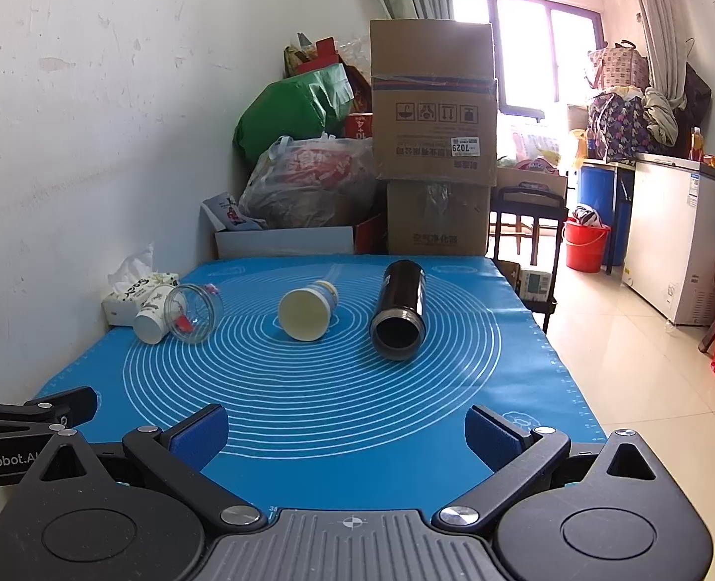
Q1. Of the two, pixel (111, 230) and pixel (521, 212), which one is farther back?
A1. pixel (521, 212)

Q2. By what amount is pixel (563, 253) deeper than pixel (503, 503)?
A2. ~2233 mm

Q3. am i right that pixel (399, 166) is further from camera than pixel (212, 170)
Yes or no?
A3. no

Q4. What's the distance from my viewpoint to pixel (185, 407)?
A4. ~350 mm

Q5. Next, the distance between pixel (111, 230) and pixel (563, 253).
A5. ~2557 mm

